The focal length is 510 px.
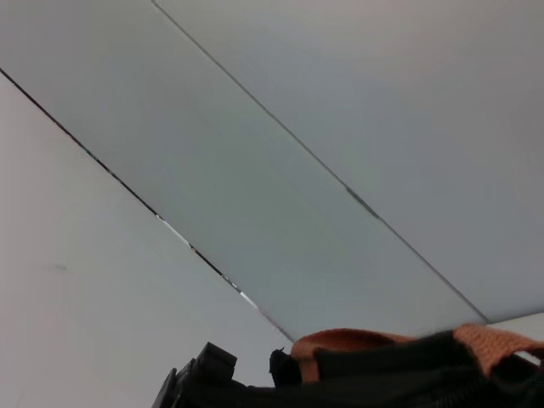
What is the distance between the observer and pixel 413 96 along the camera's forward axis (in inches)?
17.17

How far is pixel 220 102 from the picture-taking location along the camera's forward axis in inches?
23.00

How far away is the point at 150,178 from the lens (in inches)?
30.94

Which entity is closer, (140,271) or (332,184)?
(332,184)

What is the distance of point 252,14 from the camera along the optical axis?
0.478m

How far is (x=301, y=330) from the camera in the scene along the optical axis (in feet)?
2.726

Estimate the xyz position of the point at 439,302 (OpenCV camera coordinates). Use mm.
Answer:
(185, 111, 592)

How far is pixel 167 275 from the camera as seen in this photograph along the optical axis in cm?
83.4

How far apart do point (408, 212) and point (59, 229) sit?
21.25 inches

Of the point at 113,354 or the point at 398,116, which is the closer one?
the point at 398,116

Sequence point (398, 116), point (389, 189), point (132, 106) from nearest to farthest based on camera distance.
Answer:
point (398, 116), point (389, 189), point (132, 106)

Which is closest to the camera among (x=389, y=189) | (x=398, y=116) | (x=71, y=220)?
(x=398, y=116)

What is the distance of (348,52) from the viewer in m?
0.444

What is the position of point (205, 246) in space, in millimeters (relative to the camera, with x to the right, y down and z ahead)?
(-116, 66, 826)

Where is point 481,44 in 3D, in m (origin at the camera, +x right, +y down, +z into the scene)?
(0.148, -0.117, 0.377)

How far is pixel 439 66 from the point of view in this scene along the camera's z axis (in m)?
0.405

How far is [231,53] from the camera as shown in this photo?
526 millimetres

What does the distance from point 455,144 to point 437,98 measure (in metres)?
0.045

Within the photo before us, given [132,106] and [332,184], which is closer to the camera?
[332,184]

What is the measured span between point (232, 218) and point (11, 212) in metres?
0.337

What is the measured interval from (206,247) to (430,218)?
0.418m

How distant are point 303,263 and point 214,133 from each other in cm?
21.7

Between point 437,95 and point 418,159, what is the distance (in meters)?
0.071
